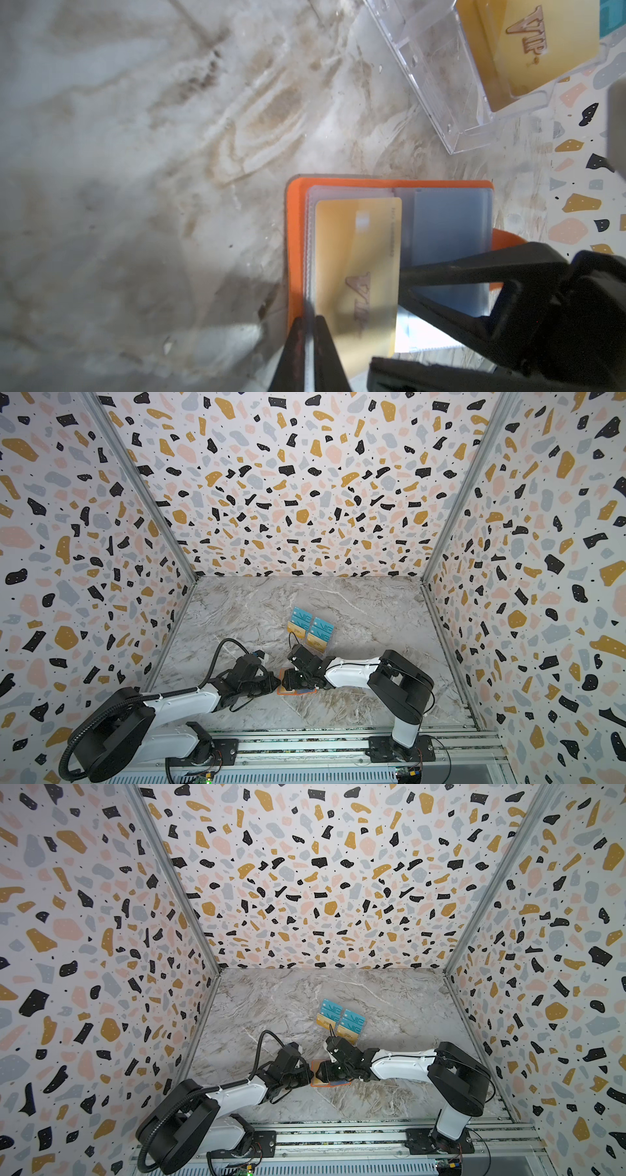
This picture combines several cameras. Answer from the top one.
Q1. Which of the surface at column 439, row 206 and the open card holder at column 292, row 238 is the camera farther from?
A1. I think the surface at column 439, row 206.

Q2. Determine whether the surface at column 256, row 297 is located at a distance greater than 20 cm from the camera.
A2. No.

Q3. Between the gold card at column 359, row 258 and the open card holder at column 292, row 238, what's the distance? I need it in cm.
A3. Straight line: 3.5 cm.

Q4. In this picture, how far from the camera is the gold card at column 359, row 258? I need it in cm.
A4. 10.7 cm, roughly.

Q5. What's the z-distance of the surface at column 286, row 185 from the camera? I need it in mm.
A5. Maybe 94 mm.

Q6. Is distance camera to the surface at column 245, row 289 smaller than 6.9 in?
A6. Yes.

